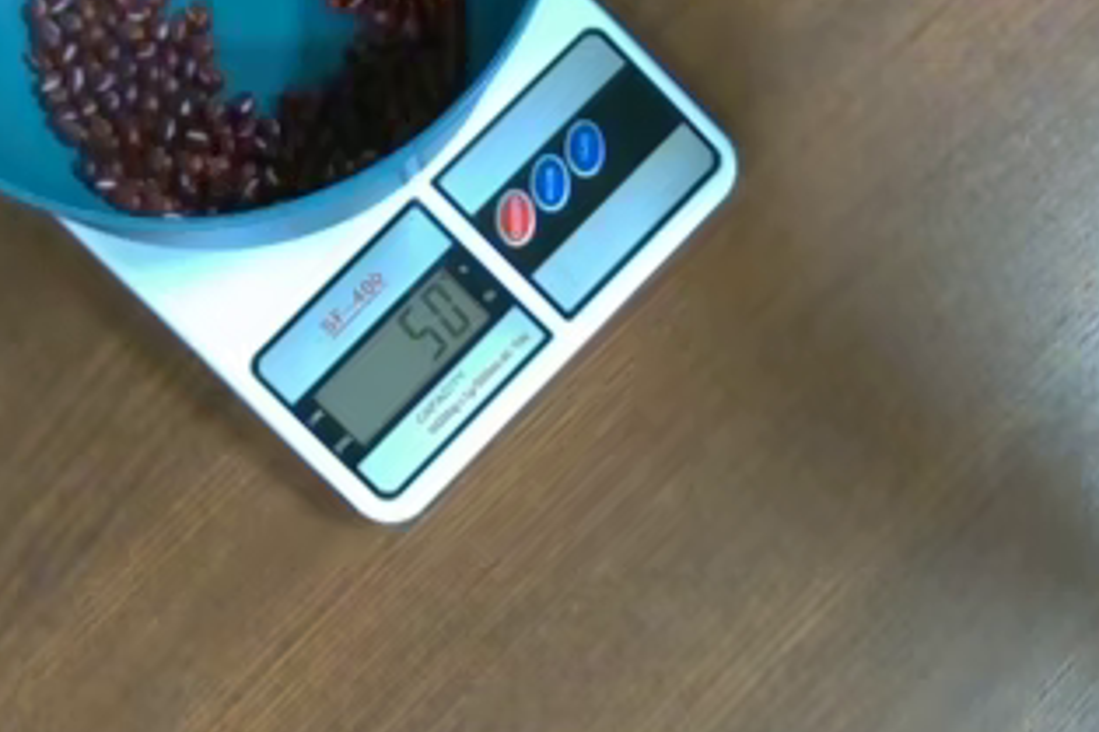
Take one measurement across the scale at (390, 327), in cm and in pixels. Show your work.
Physical size ≈ 15.2 cm
Edges: (230, 383), (602, 12)
Size in the image = √((602 - 230)² + (383 - 12)²) = 525 px
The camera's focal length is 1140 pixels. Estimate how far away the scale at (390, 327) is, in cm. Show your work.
Depth = focal length · physical size / size in the image = 1140 · 15.2 / 525 = 33.0 cm
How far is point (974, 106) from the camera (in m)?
0.351
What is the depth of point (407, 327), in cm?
32.0
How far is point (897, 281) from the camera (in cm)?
34.4
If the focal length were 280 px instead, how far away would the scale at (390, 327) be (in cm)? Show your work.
Depth = focal length · physical size / size in the image = 280 · 15.2 / 525 = 8.1 cm
